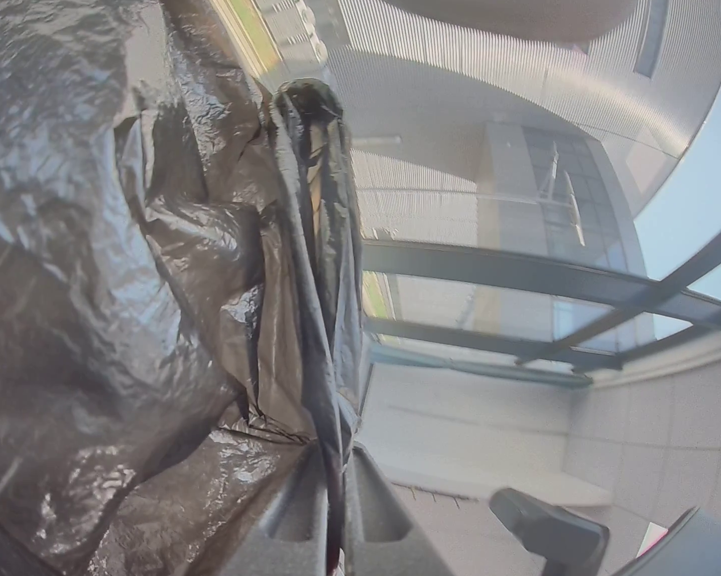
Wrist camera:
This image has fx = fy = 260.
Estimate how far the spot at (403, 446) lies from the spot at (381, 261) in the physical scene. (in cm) 256.2cm
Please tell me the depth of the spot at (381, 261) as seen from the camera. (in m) 1.324m
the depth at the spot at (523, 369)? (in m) 2.765m
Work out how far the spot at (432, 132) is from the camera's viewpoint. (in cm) 72.9cm
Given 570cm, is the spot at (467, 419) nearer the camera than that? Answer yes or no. yes
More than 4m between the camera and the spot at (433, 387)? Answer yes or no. no
